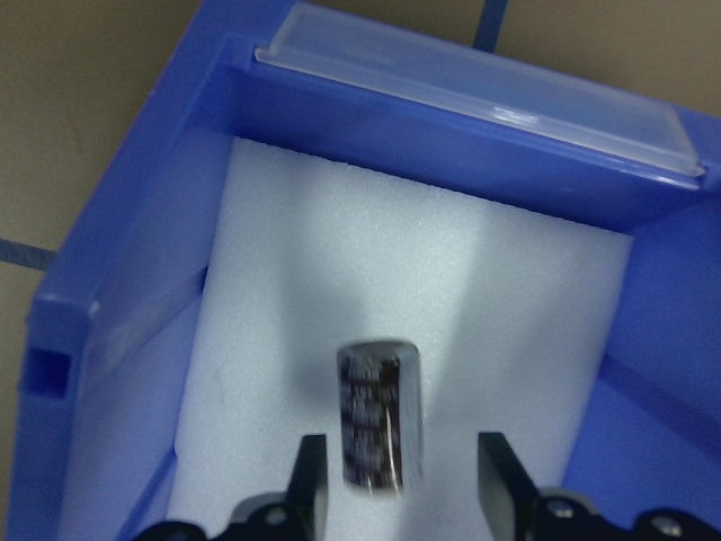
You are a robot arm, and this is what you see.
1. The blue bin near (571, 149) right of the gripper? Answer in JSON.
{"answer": true}
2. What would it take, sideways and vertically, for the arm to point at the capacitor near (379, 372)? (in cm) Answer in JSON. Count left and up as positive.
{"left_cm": 0.7, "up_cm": 2.1}
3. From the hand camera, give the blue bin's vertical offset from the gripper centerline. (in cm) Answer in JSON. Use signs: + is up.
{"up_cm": 9.8}
